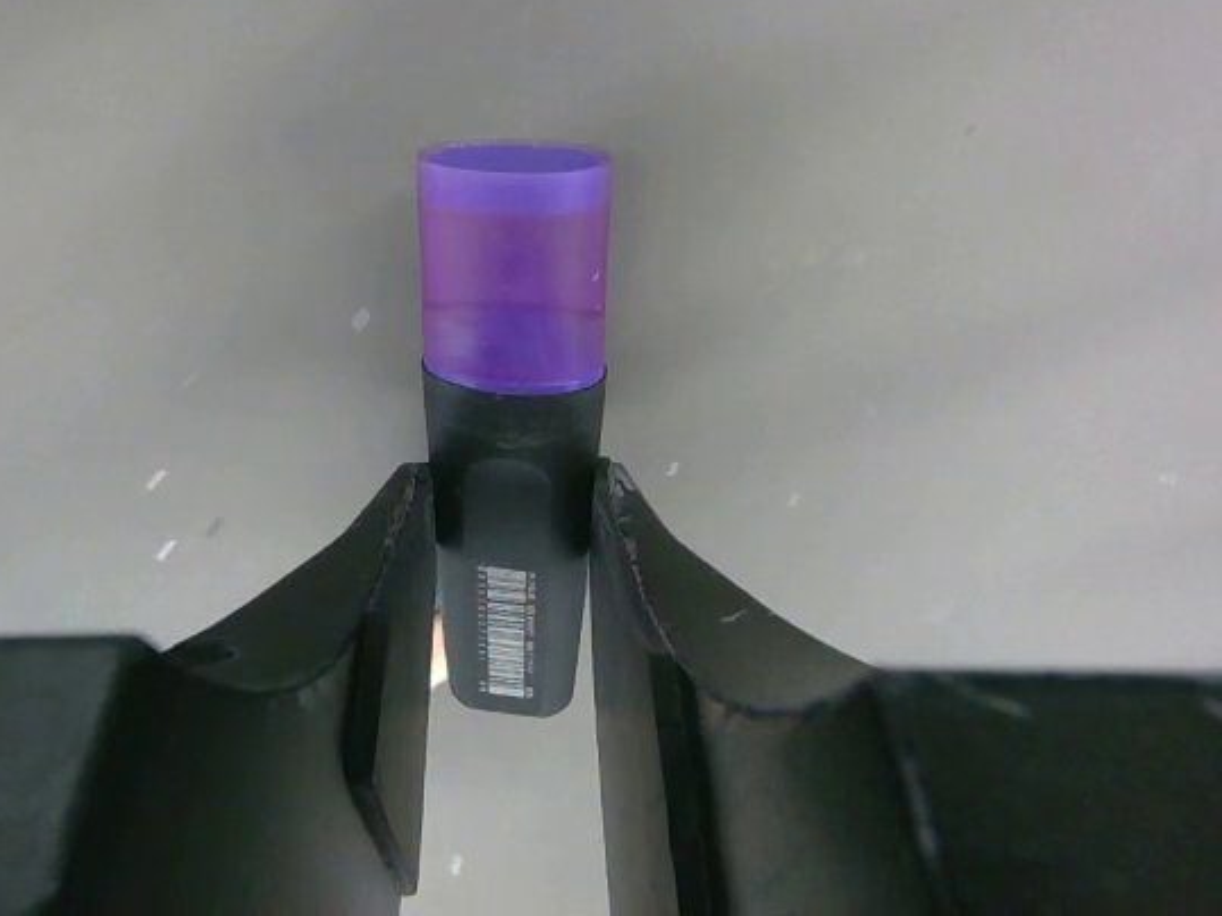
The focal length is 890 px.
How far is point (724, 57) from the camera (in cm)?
12.7
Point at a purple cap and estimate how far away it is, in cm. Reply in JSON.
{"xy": [513, 211], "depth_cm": 10.8}
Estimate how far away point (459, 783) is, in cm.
23.3
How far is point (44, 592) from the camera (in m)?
0.22
